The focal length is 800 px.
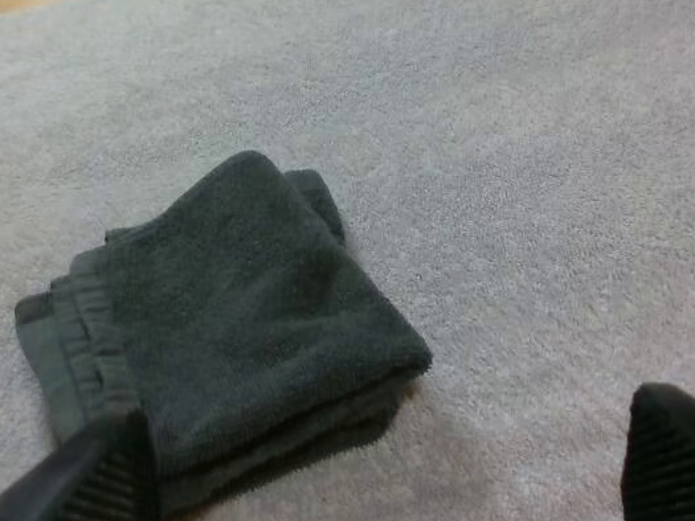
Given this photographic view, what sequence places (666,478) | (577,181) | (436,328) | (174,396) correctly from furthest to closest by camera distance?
(577,181) > (436,328) > (174,396) > (666,478)

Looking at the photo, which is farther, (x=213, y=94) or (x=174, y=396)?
(x=213, y=94)

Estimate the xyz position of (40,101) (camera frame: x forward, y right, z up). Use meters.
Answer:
(0.556, -0.210, 0.109)

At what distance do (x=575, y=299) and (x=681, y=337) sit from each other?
49mm

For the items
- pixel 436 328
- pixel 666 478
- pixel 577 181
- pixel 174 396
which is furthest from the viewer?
pixel 577 181

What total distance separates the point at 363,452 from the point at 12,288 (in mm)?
223

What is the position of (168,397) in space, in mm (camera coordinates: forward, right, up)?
(331, -73, -56)

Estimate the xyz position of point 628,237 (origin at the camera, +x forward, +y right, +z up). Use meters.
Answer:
(0.403, 0.140, 0.012)

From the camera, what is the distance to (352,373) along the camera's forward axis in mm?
325

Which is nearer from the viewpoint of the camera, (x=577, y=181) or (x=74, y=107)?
(x=577, y=181)

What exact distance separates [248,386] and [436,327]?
10.4 centimetres

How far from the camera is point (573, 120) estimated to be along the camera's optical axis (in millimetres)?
463

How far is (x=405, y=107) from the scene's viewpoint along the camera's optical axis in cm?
49.4

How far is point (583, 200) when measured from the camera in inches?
16.66

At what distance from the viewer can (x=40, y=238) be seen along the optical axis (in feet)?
1.535

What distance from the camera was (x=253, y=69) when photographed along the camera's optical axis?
21.42 inches

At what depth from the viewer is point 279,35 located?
56.5 centimetres

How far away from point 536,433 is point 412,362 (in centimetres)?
6.2

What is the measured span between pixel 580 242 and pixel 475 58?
16.6 cm

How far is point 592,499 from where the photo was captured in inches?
12.62

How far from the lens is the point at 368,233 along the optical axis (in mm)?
432

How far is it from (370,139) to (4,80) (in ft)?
0.922
